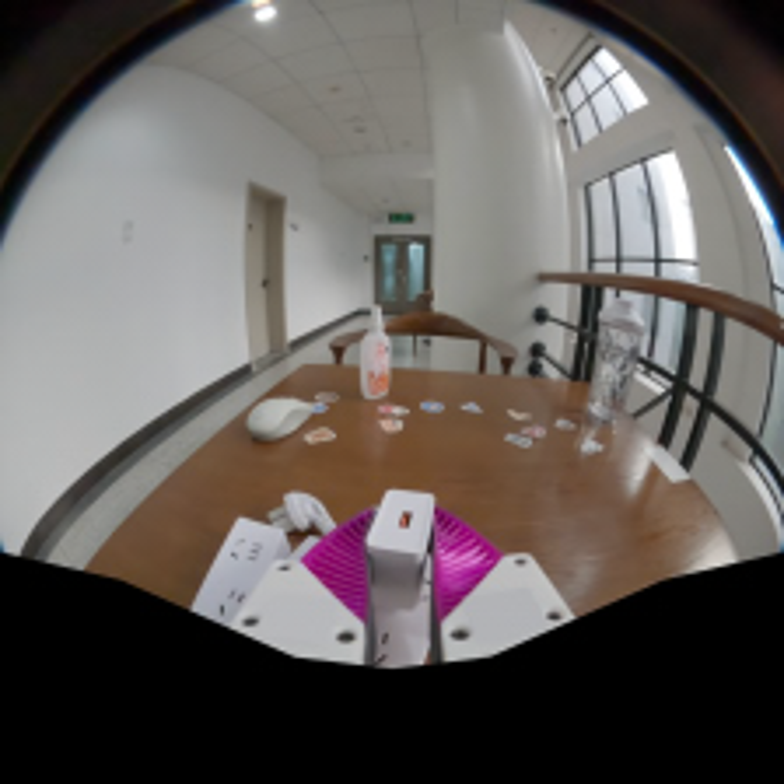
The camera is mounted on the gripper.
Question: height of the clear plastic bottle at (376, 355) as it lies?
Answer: 13.7 cm

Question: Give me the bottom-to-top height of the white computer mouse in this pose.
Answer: 4.0 cm

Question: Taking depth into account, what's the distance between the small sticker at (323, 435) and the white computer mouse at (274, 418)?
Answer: 6.9 cm

